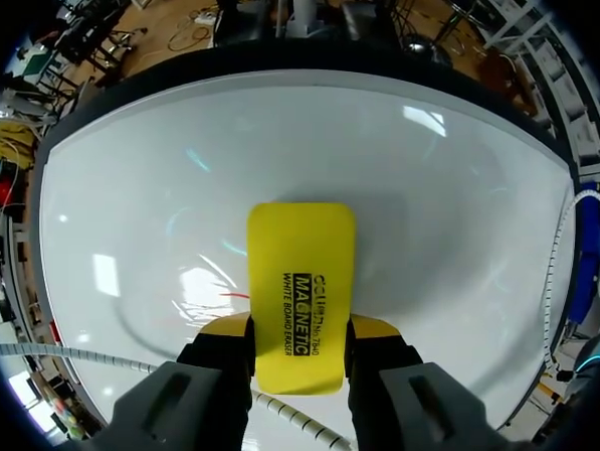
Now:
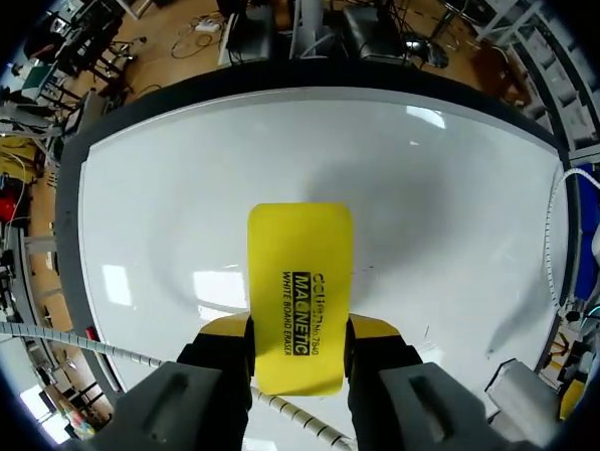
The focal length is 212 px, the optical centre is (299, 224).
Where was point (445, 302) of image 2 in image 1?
hidden
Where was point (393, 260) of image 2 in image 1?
hidden
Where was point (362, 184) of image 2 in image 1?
hidden
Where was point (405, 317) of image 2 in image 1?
hidden
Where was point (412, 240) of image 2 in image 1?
hidden
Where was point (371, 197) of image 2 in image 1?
hidden
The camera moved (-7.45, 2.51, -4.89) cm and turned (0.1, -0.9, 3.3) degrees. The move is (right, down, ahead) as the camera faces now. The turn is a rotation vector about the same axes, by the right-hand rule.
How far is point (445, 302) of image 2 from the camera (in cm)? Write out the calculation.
Match in image 1: hidden, so can't triangulate
Depth: about 16.6 cm
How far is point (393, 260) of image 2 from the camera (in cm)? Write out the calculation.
Match in image 1: hidden, so can't triangulate
Depth: about 16.9 cm
